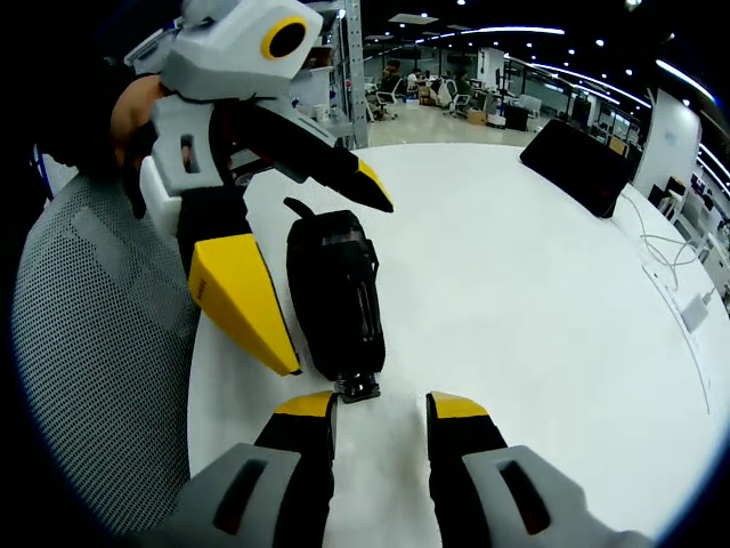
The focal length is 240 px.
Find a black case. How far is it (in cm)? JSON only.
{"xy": [335, 291], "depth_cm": 11.9}
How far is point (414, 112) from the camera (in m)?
3.895
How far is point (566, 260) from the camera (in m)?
0.213
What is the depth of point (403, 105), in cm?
421.6
